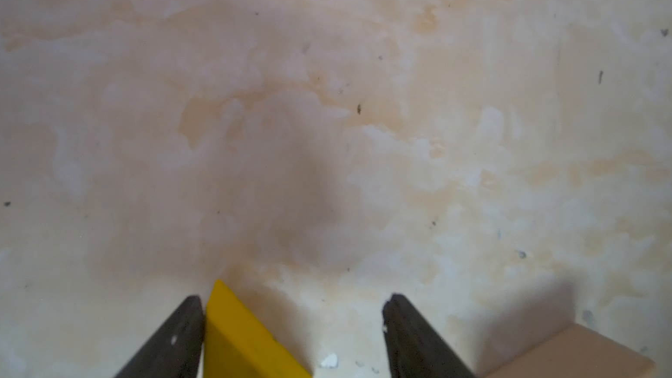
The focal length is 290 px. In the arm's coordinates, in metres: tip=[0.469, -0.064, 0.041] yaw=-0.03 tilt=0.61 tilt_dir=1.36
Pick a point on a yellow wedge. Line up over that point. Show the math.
Yellow wedge: pixel (255, 376)
Where the gripper would land: (285, 284)
Error right in the picture ≈ -0.013 m
Error up in the picture ≈ -0.016 m
Picture right, in the arm's axes = (cos(yaw), sin(yaw)) = (cos(-0.03), sin(-0.03)) = (1.000, -0.030)
Picture up, in the arm's axes = (-sin(yaw), cos(yaw)) = (0.030, 1.000)
Move = error right × picture right + error up × picture up = -0.013 × (1.000, -0.030) + (-0.016) × (0.030, 1.000) = (-0.013, -0.016) m
Goal = tip + move = (0.469, -0.064) + (-0.013, -0.016) = (0.456, -0.080) m
Length of the move = √((-0.013)² + (-0.016)²) = 0.021 m
Already lined up (within 0.02 m)? 0.021 ≥ 0.02, so no
